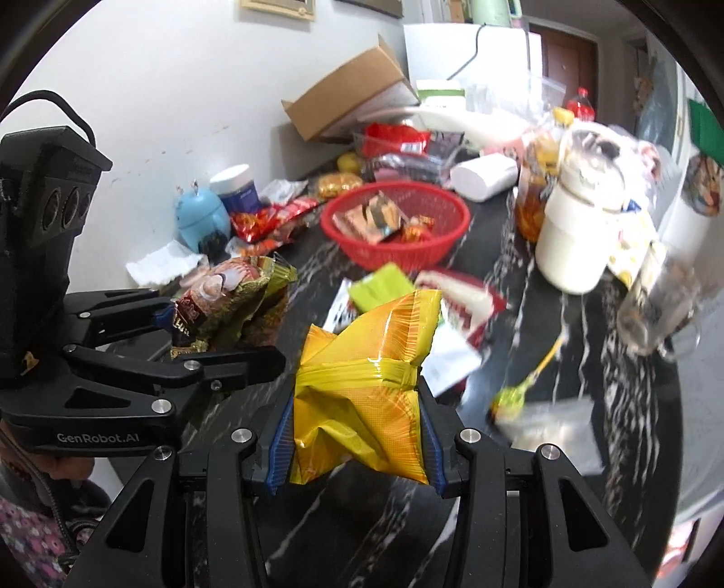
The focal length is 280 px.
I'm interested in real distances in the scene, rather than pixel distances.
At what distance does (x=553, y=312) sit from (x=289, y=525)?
0.328 m

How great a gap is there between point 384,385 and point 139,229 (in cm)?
46.0

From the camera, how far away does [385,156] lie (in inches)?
19.68

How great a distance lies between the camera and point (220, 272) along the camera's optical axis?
0.116 metres

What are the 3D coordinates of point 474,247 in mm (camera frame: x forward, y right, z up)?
(347, 160, 84)

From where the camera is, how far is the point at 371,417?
8.4 cm

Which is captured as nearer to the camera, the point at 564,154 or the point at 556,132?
the point at 564,154

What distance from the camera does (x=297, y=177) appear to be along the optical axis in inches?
24.46

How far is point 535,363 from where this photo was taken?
22.1 cm

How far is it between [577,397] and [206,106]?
26.18 inches

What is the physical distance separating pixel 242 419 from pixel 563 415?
262 millimetres

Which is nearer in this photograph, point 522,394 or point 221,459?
point 221,459

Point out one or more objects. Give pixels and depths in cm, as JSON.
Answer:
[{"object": "crumpled yellow snack bag", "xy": [362, 385], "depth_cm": 8.7}]

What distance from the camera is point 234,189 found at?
1.355ft

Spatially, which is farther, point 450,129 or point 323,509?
point 450,129

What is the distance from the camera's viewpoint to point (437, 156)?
0.470 meters

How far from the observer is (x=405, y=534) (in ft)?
0.478

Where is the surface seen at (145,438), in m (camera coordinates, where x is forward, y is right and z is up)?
(0.065, -0.070, -0.043)
